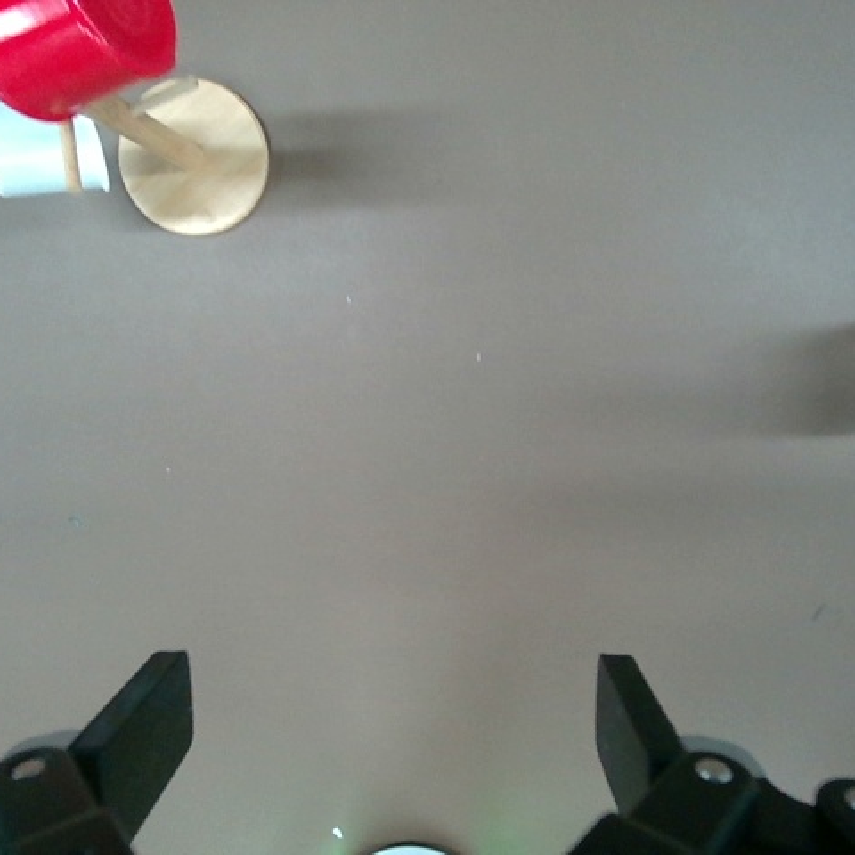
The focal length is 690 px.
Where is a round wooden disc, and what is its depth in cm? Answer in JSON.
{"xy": [207, 200], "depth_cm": 57.9}
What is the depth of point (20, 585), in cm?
65.9
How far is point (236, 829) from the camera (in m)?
0.698
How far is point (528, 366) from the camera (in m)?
0.605
